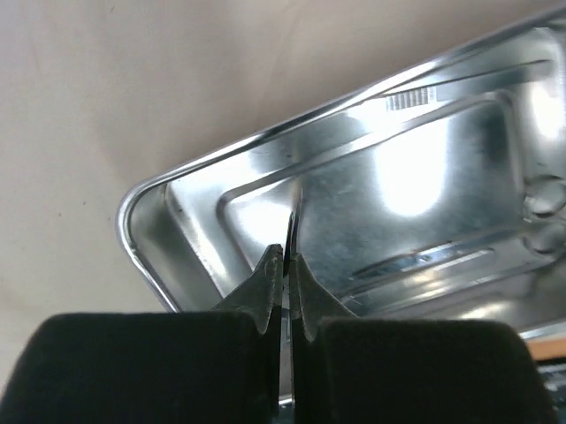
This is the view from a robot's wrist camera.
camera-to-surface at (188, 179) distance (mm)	199
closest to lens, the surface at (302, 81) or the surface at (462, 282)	surface at (302, 81)
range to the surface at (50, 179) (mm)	201
